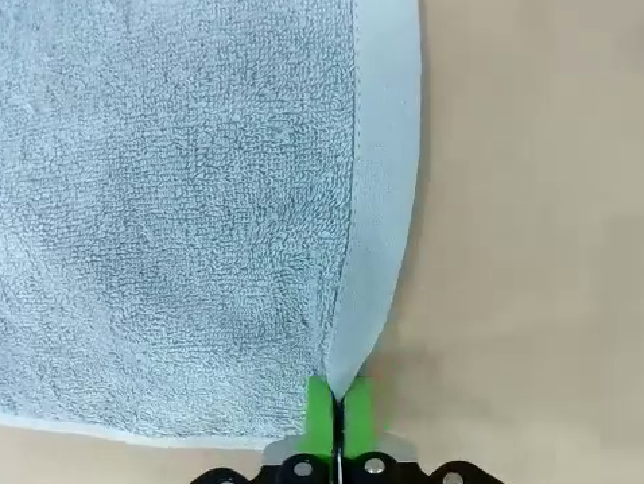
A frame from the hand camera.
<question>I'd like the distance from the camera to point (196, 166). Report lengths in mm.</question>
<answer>Depth: 144mm.</answer>
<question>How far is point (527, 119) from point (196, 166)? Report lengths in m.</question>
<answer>Around 0.099m.</answer>
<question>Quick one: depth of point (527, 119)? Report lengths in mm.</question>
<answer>About 131mm from the camera.</answer>
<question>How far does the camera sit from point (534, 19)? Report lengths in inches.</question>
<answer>4.9in from the camera.</answer>
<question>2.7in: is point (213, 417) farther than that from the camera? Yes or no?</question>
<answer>Yes.</answer>
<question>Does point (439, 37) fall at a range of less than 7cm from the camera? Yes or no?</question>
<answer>No.</answer>
